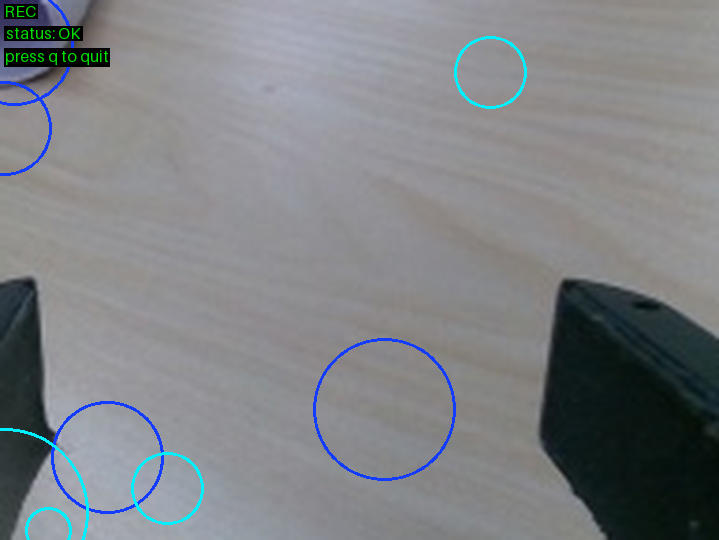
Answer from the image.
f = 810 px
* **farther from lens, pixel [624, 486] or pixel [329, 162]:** pixel [329, 162]
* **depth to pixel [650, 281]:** 16.9 centimetres
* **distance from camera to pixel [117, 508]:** 14.1 centimetres
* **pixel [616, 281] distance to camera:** 17.0 centimetres
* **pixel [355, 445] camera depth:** 14.8 centimetres
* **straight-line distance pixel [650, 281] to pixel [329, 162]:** 7.5 centimetres
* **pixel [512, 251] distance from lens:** 17.6 centimetres
